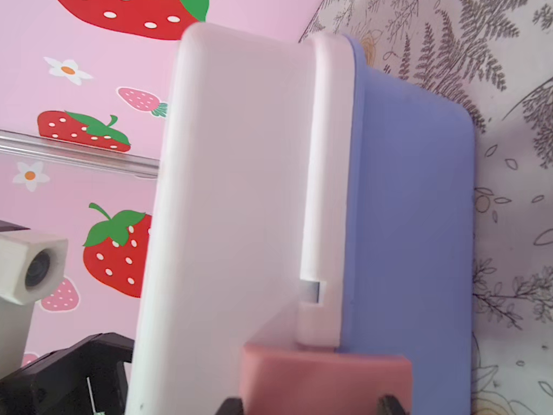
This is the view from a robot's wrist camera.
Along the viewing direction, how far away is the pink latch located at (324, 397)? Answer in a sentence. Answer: From where the picture was taken, the pink latch located at (324, 397) is about 3.6 in away.
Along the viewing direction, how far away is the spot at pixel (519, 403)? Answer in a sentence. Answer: From where the picture was taken, the spot at pixel (519, 403) is about 4.8 in away.
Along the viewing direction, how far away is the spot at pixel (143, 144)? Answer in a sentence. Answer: From where the picture was taken, the spot at pixel (143, 144) is about 31.8 in away.
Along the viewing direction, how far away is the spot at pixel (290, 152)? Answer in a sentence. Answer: From where the picture was taken, the spot at pixel (290, 152) is about 4.5 in away.
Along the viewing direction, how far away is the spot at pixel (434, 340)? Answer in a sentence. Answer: From where the picture was taken, the spot at pixel (434, 340) is about 5.1 in away.
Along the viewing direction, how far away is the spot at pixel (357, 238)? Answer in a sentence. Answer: From where the picture was taken, the spot at pixel (357, 238) is about 4.6 in away.
